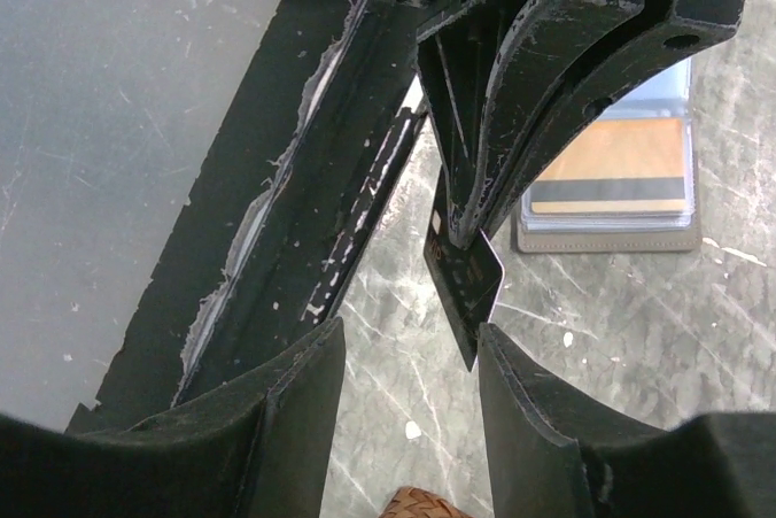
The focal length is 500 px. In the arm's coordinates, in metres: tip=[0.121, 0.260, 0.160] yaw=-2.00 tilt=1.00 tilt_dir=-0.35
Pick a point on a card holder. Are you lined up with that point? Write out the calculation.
Card holder: pixel (620, 172)
Where the gripper would land, going straight down: (449, 336)
Error right in the picture: about 0.100 m
Error up in the picture: about 0.093 m
Picture right, in the arm's axes = (cos(yaw), sin(yaw)) = (cos(-2.00), sin(-2.00)) = (-0.416, -0.909)
Picture up, in the arm's axes = (-sin(yaw), cos(yaw)) = (0.909, -0.416)
Move = error right * picture right + error up * picture up = 0.100 * (-0.416, -0.909) + 0.093 * (0.909, -0.416) = (0.043, -0.130) m
New position = tip + move = (0.121, 0.260) + (0.043, -0.130) = (0.164, 0.130) m
Distance to move = sqrt(0.043^2 + (-0.130)^2) = 0.137 m
Lined up (within 0.02 m)? 0.137 >= 0.02, so no
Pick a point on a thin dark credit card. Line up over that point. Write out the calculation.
Thin dark credit card: pixel (465, 281)
Where the gripper would land, going straight down: (449, 336)
Error right in the picture: about 0.016 m
Error up in the picture: about 0.021 m
Picture right, in the arm's axes = (cos(yaw), sin(yaw)) = (cos(-2.00), sin(-2.00)) = (-0.416, -0.909)
Picture up, in the arm's axes = (-sin(yaw), cos(yaw)) = (0.909, -0.416)
Move = error right * picture right + error up * picture up = 0.016 * (-0.416, -0.909) + 0.021 * (0.909, -0.416) = (0.012, -0.023) m
New position = tip + move = (0.121, 0.260) + (0.012, -0.023) = (0.133, 0.237) m
Distance to move = sqrt(0.012^2 + (-0.023)^2) = 0.026 m
Lined up already (within 0.02 m)? 0.026 >= 0.02, so no
